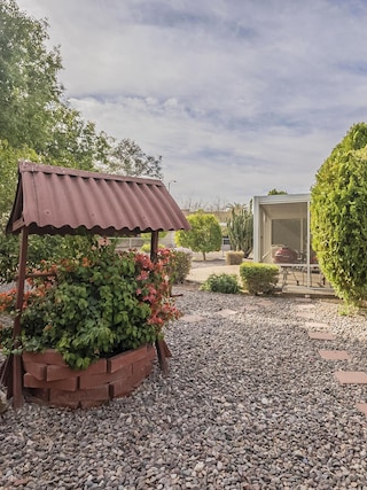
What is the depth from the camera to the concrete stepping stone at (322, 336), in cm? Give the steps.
Edge pixels: (308, 335), (334, 337)
Physical size across the line of sight ≈ 35.2 cm
Size in the image = sqrt((334 - 308)^2 + (337 - 335)^2) = 26 px
Focal length ≈ 350 px
Distance = focal length * physical size / size in the image = 350 * 35.2 / 26 = 473.8 cm
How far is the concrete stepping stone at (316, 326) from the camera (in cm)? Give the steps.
Edge pixels: (304, 324), (329, 327)
Physical size across the line of sight ≈ 37.9 cm
Size in the image = sqrt((329 - 304)^2 + (327 - 324)^2) = 25 px
Distance = focal length * physical size / size in the image = 350 * 37.9 / 25 = 530.6 cm
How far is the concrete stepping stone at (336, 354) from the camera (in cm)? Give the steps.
Edge pixels: (319, 354), (349, 356)
Physical size across the line of sight ≈ 33.8 cm
Size in the image = sqrt((349 - 319)^2 + (356 - 354)^2) = 30 px
Distance = focal length * physical size / size in the image = 350 * 33.8 / 30 = 394.3 cm
